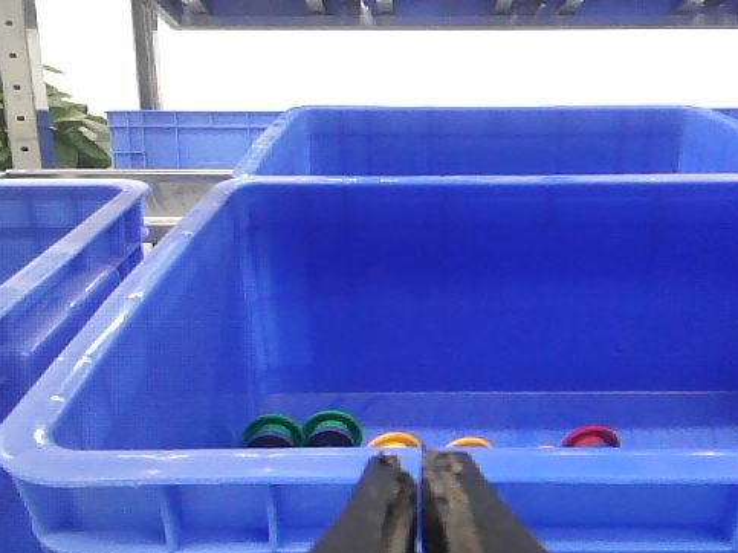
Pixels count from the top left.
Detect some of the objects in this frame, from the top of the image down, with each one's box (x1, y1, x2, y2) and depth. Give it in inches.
blue plastic bin: [107, 110, 278, 170]; 59.7 in
green round cap: [303, 409, 364, 446]; 18.3 in
green round cap: [243, 412, 303, 448]; 18.0 in

